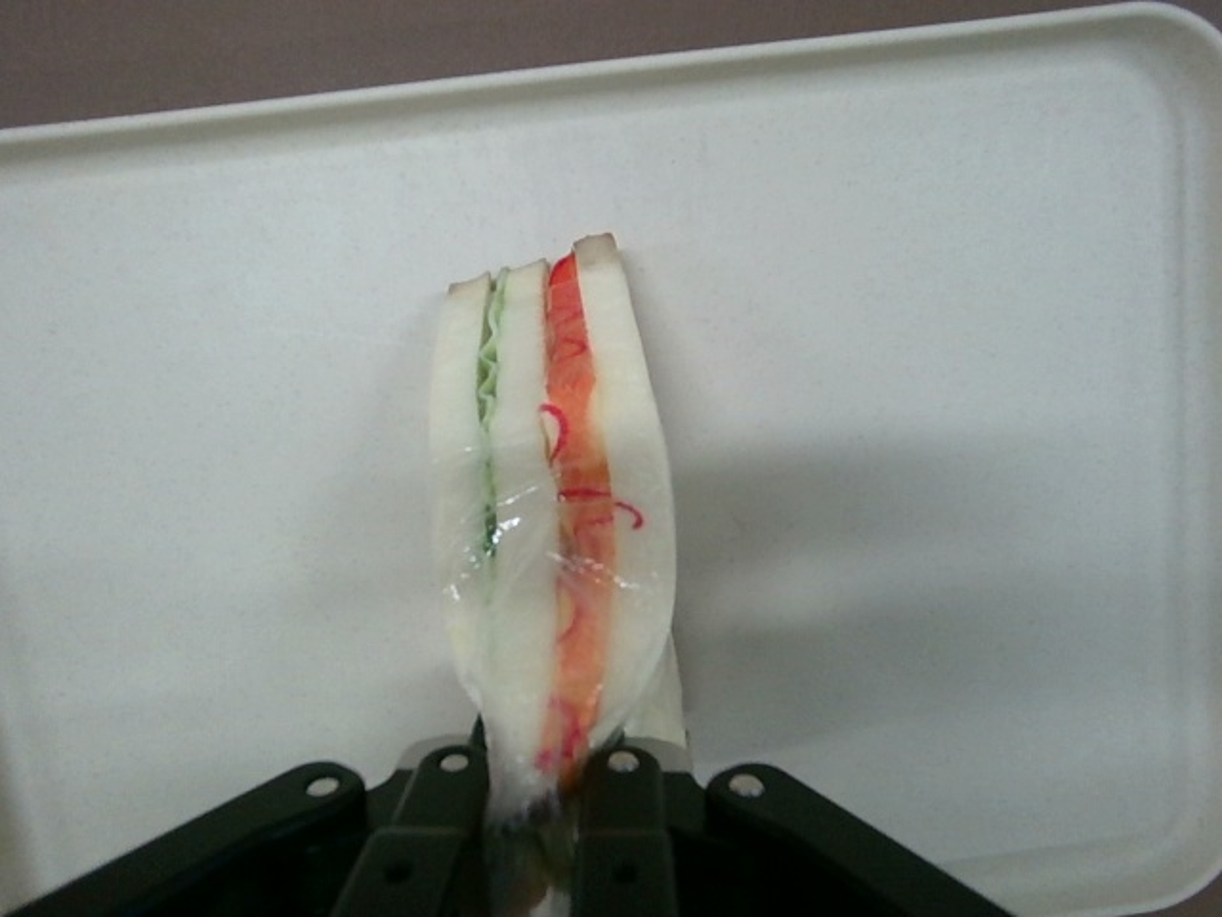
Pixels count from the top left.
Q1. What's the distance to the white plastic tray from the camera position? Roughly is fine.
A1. Around 8 inches

